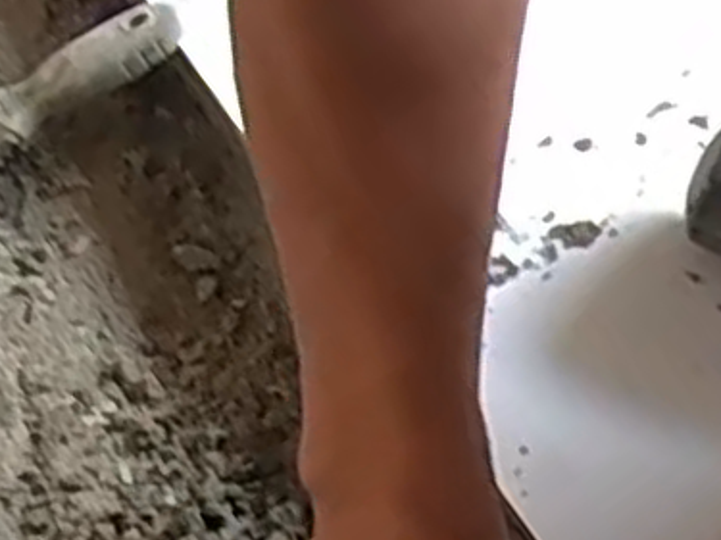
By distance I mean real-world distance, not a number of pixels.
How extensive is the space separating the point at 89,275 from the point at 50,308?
2.5 centimetres

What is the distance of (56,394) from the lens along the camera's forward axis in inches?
23.01

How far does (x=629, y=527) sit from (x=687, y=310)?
0.350 ft

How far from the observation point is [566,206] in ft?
1.83

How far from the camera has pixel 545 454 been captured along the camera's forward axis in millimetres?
488

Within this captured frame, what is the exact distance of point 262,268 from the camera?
598 millimetres

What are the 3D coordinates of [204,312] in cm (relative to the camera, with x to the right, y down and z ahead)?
(-7.5, 2.1, 59.7)

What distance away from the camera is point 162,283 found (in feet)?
2.01

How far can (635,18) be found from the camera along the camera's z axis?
2.061ft

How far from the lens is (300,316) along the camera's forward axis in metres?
0.33

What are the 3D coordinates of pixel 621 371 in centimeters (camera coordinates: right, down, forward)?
(11.0, 4.3, 51.1)

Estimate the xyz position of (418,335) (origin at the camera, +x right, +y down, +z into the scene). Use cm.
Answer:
(1.5, 1.7, 31.0)

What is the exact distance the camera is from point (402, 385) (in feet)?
1.02

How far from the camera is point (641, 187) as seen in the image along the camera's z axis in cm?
56.4
